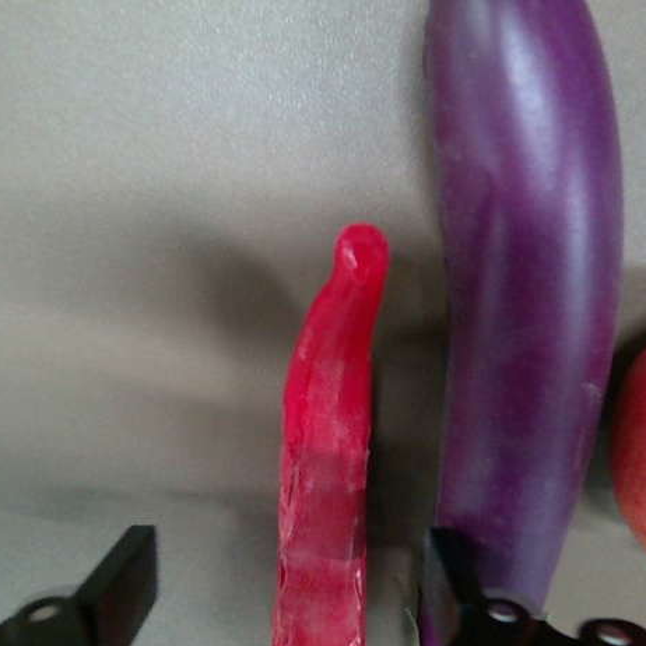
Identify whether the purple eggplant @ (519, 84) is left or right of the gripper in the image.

right

